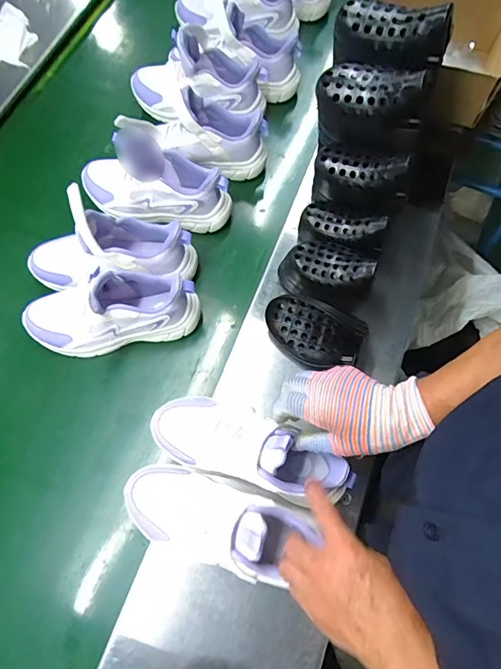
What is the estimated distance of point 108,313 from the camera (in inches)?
22.62

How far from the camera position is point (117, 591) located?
0.535 meters

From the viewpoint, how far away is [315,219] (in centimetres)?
62.8

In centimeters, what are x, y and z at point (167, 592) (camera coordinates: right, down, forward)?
(-9.9, 30.7, 50.8)

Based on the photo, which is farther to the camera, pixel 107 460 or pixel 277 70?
pixel 277 70

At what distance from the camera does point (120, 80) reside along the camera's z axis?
834 mm

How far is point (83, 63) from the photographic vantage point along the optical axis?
2.792 ft

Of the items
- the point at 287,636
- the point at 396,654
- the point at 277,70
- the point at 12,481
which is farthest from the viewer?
the point at 277,70

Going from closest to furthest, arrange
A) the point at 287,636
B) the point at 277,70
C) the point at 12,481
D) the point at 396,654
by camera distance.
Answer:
the point at 396,654, the point at 287,636, the point at 12,481, the point at 277,70

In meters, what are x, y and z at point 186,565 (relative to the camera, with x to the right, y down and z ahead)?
(-0.076, 0.275, 0.509)

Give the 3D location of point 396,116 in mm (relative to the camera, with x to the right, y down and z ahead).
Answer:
(191, -286, 561)

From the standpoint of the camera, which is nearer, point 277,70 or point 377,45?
point 377,45

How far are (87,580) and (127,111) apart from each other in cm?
78.8

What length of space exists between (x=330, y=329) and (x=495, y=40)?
717mm

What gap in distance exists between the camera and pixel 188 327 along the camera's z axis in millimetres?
641

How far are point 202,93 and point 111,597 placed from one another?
788 mm

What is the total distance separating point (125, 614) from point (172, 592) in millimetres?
59

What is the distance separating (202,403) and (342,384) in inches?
7.83

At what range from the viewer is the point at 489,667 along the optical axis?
24.9 centimetres

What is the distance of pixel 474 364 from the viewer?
0.394m

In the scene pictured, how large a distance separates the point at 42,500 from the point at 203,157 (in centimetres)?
57.7

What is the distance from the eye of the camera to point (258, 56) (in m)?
0.751
